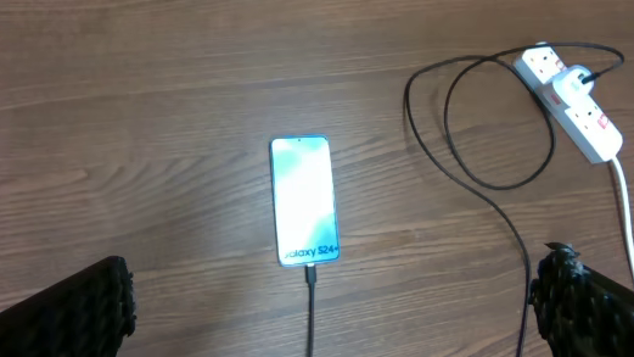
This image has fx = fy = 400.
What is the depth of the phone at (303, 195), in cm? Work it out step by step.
Real size ≈ 15.6 cm
Opposite edges: (298, 137), (310, 262)
Size in the image = √((310 - 298)² + (262 - 137)²) = 126 px
Distance from the camera = focal length × real size / size in the image = 400 × 15.6 / 126 = 49.5 cm
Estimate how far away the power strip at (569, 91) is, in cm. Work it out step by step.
Real size ≈ 20.2 cm
Opposite edges: (534, 48), (618, 151)
Size in the image = √((618 - 534)² + (151 - 48)²) = 133 px
Distance from the camera = focal length × real size / size in the image = 400 × 20.2 / 133 = 60.8 cm
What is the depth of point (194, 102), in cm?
50.3
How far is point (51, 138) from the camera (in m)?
0.457
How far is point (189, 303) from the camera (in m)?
0.446
